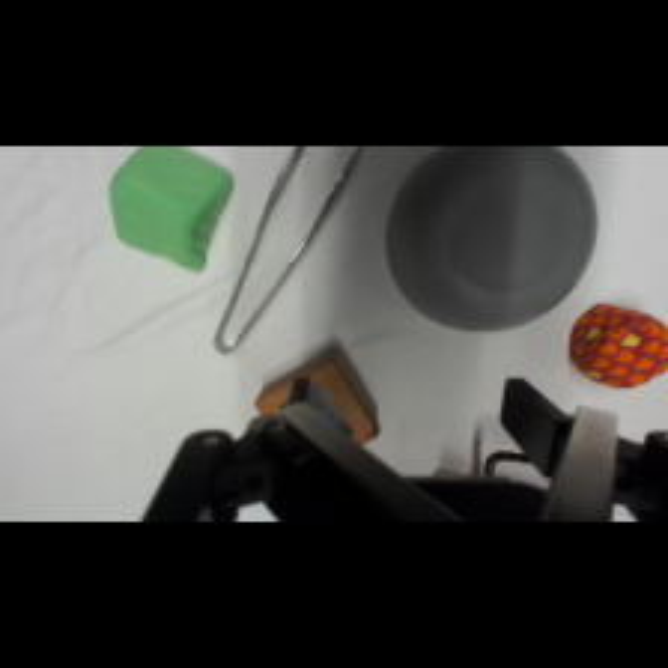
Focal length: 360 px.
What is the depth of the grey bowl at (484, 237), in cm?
27.2
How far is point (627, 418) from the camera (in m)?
0.353
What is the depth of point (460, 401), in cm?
36.1
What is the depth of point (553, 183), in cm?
26.5
